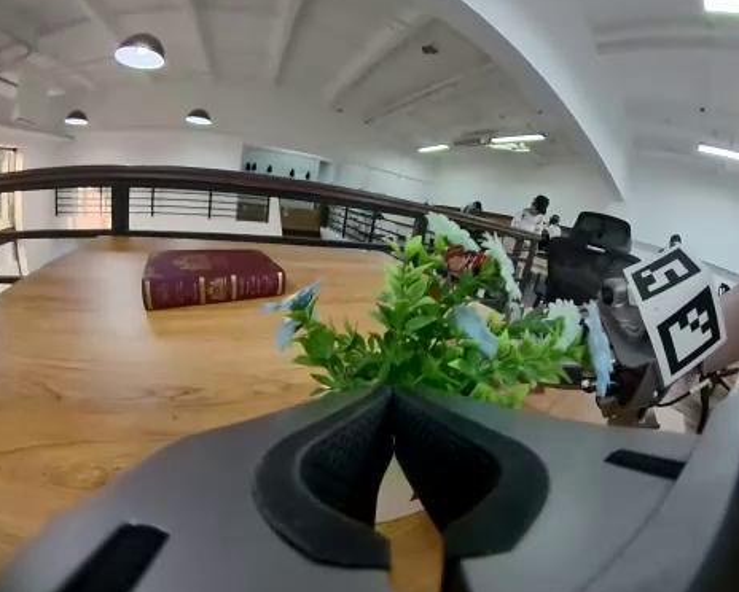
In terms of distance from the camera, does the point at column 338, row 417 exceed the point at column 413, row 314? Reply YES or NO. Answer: NO
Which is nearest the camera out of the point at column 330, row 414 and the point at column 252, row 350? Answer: the point at column 330, row 414
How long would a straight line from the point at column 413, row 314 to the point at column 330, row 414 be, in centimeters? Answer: ~6 centimetres
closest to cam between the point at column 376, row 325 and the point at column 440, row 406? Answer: the point at column 440, row 406
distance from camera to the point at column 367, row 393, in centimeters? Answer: ~10 centimetres
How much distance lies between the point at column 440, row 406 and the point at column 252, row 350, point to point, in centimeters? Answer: ~24 centimetres
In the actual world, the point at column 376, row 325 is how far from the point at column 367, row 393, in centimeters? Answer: ~28 centimetres
